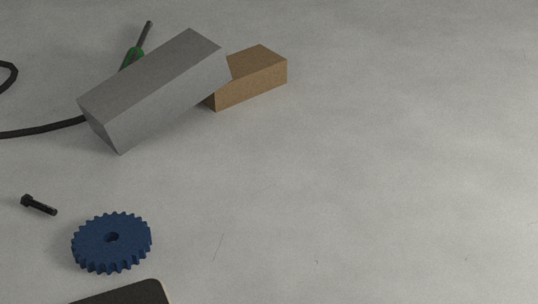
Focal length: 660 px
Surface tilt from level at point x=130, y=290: 0 deg
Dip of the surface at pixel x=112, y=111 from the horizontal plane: 15 deg
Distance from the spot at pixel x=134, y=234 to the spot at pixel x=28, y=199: 0.099 m
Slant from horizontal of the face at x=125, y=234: 0 deg
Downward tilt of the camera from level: 36 deg
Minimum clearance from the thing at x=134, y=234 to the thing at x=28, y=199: 0.031 m
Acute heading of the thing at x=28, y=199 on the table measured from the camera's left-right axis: 29 deg
